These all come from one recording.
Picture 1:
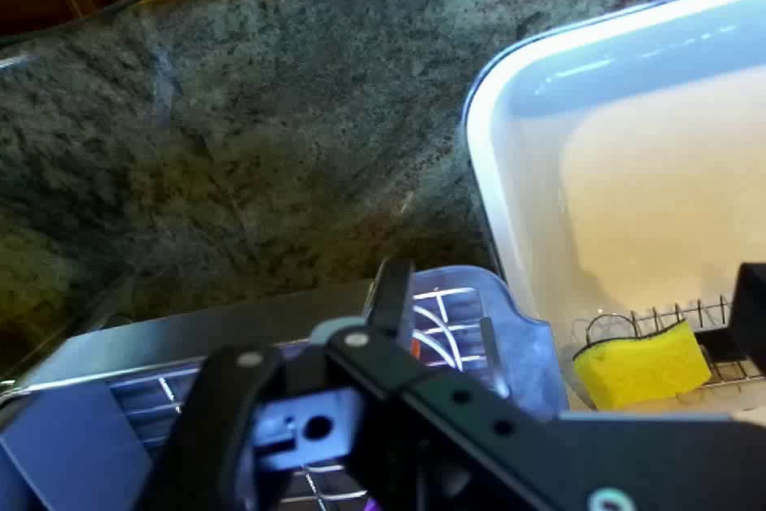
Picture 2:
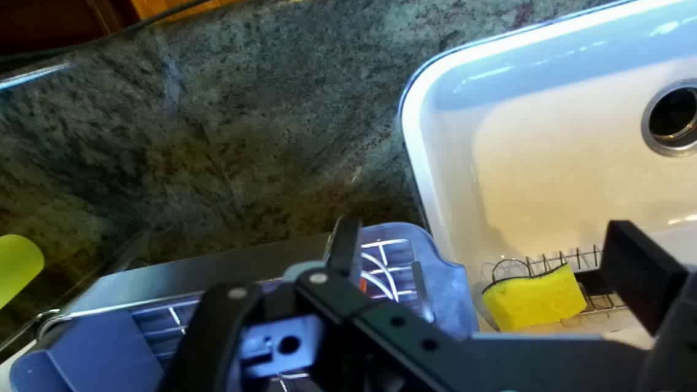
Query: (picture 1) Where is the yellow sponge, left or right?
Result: right
